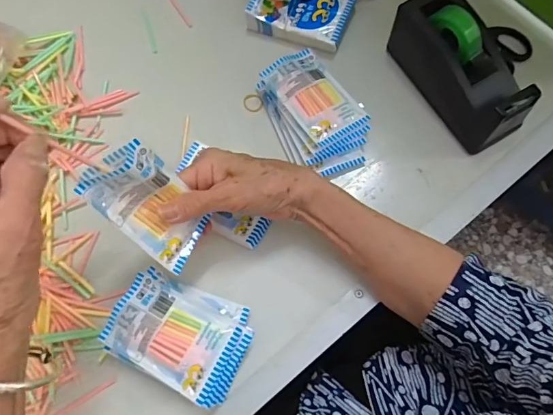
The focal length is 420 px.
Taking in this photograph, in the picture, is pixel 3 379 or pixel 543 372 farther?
pixel 543 372

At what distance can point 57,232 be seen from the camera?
0.429 metres

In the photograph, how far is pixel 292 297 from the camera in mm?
398

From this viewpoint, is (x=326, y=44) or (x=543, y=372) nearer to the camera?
(x=543, y=372)

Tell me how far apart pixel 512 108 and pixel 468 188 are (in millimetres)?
87

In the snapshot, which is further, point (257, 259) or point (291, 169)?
point (257, 259)

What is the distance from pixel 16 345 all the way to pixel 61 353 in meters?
0.168

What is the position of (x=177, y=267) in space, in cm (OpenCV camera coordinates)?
(-8.0, 4.9, 34.5)

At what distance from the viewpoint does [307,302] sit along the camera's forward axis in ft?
1.304

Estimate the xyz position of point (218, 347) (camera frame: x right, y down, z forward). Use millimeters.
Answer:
(-47, 113, 348)

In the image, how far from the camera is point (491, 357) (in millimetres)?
322

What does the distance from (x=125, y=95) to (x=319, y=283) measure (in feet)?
0.958

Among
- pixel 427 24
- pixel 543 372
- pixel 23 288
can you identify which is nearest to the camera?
pixel 23 288

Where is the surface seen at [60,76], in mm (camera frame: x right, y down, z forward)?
(-238, -145, 468)

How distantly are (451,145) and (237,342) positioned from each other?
27.7cm

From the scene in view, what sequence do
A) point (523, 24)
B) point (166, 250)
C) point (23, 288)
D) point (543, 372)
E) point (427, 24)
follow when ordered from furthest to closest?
1. point (523, 24)
2. point (427, 24)
3. point (166, 250)
4. point (543, 372)
5. point (23, 288)

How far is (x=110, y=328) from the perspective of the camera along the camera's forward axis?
361mm

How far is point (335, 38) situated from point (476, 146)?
0.181 m

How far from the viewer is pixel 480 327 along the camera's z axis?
0.327 m

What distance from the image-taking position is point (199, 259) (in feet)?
1.288

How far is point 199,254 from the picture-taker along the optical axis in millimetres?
394

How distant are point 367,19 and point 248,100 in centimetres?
16.6

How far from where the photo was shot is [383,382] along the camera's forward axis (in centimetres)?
40.0
